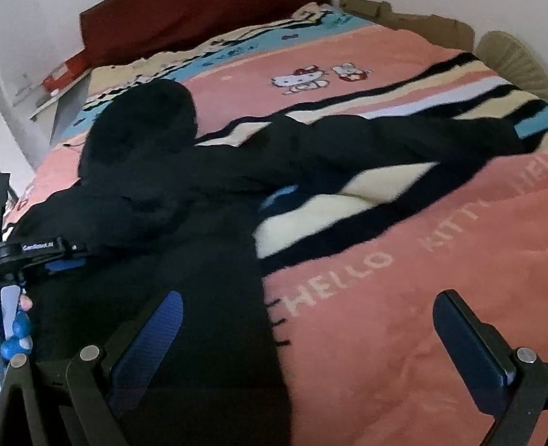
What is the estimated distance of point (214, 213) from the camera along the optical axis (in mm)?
356

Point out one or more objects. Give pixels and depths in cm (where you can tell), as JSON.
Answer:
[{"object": "dark red headboard", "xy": [206, 2], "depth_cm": 125.4}, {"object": "pink patterned bedspread", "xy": [446, 271], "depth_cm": 22.8}, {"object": "round fan", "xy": [518, 60], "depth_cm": 40.7}, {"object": "large black hooded jacket", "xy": [167, 185]}]

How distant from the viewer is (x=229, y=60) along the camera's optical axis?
3.416 feet

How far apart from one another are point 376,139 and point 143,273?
316 millimetres

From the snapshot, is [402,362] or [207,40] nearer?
[402,362]

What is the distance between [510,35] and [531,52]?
0.215ft

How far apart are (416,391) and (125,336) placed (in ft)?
0.664

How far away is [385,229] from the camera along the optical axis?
11.88 inches

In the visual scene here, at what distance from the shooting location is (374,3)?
937mm

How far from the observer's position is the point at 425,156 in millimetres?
294

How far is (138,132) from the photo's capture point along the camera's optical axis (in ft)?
2.061

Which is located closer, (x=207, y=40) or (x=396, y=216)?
(x=396, y=216)

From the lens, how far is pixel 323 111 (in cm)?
55.6

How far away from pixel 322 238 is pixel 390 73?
1.751ft

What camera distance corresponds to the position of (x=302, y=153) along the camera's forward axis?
339mm

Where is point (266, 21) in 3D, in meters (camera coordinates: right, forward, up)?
(-0.074, 1.378, 1.110)

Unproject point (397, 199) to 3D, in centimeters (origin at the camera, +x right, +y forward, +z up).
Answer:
(13.3, 29.9, 2.5)

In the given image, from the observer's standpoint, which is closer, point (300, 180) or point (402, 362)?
point (402, 362)
